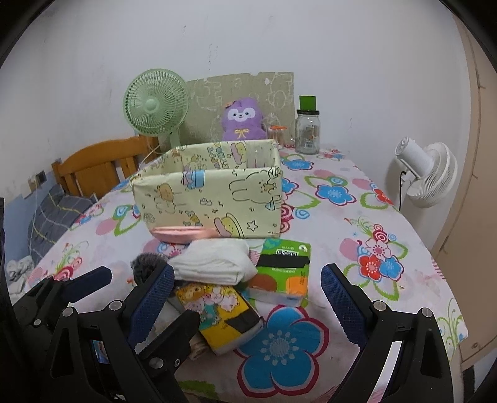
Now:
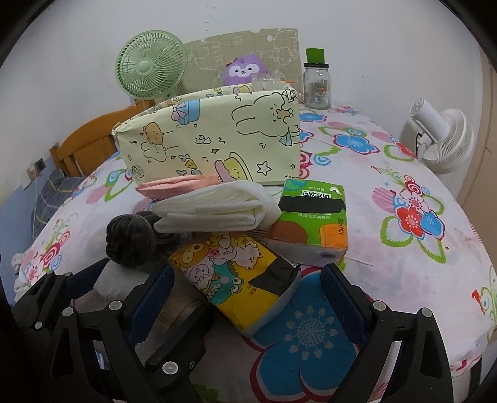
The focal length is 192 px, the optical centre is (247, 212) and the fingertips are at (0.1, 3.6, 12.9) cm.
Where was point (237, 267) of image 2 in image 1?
[220, 309]
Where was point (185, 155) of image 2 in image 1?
[190, 211]
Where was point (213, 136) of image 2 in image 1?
[214, 200]
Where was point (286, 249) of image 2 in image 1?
[261, 294]
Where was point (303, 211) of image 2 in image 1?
[275, 266]
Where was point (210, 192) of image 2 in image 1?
[208, 260]
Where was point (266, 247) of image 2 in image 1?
[243, 298]
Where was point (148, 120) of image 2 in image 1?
[162, 181]
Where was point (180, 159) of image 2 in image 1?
[186, 214]
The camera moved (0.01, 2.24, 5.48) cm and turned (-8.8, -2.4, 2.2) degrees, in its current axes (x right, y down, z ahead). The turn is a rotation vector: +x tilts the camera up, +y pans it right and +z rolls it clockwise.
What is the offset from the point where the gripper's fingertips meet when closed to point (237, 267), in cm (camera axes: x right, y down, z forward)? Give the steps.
In image 1: (220, 309)
Lens distortion: too large to triangulate
Depth: about 10.4 cm
Right of the camera = (x - centre x) * depth / focal length = (237 - 247) * 10.4 / 192 = -0.5 cm
Down from the camera = (y - centre y) * depth / focal length = (267 - 212) * 10.4 / 192 = 3.0 cm
Offset = (right, down, depth) - fingertips = (-0.5, 3.0, 10.4) - (0.1, 3.6, 12.9) = (-0.6, -0.6, -2.5) cm
Would the fingertips close on that exact spot? maybe
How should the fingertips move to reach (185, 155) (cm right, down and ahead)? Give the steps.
In image 1: (190, 211)
Lens distortion: too large to triangulate
Depth: about 17.6 cm
Right of the camera: about -6.1 cm
Down from the camera: about -5.6 cm
Offset = (right, down, depth) - fingertips = (-6.1, -5.6, 17.6) - (0.1, 3.6, 12.9) = (-6.2, -9.2, 4.7) cm
Would the fingertips close on that exact spot? no
